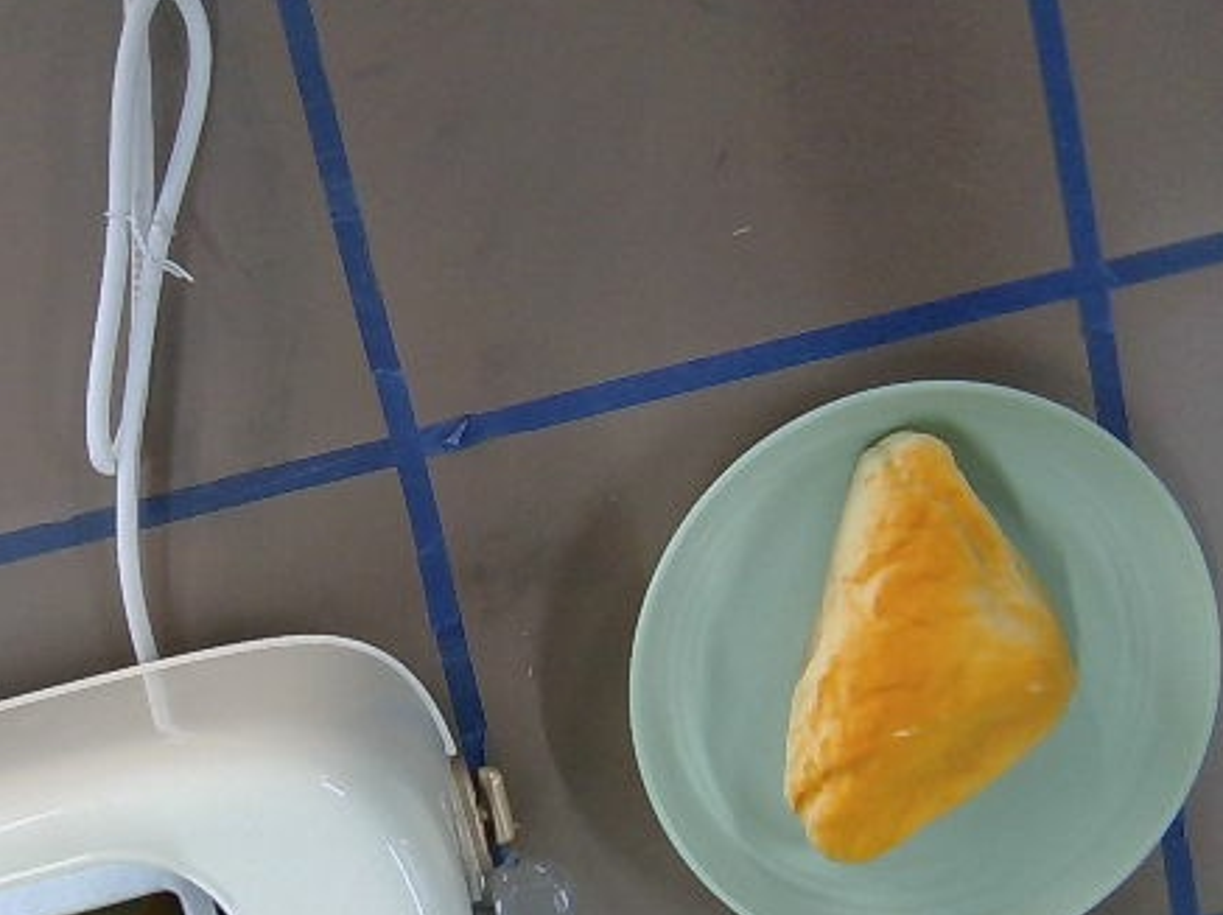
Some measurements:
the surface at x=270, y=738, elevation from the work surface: 14.4 centimetres
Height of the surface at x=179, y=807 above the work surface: 16.0 centimetres
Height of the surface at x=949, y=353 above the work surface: 0.0 centimetres
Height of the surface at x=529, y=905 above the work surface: 13.9 centimetres
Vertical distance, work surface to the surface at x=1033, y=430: 1.8 centimetres
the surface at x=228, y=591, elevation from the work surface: 0.0 centimetres
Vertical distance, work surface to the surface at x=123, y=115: 1.6 centimetres
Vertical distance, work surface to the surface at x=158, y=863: 16.3 centimetres
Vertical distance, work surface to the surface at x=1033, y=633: 4.7 centimetres
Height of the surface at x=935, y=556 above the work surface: 4.3 centimetres
